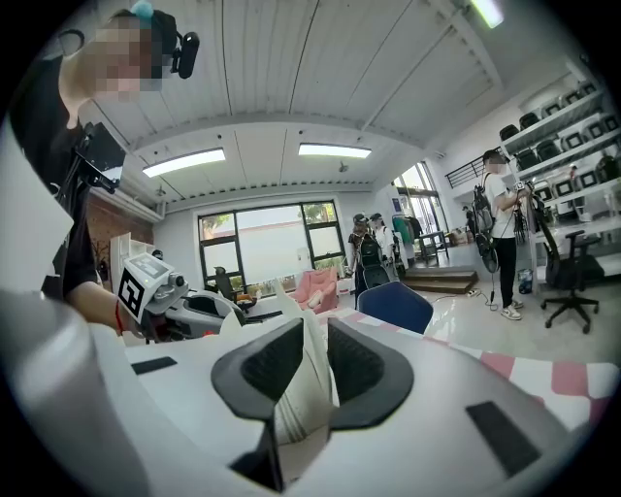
**Question:** I need the actual distance from point (323, 236) to point (189, 193), not the on-screen one. [m]
**Answer:** 3.42

**Question:** For my depth test, please say which of point (326, 186) and point (370, 307) is the farther object.
**Answer:** point (326, 186)

**Question:** Please tell me the depth of point (315, 176) as seen from the camera. [m]
**Answer:** 3.26

**Question:** Find the depth of point (381, 203). [m]
**Answer:** 4.18

**Question:** Is the separation between point (257, 156) and the camera under 1.3 meters? True or false?
**Answer:** false

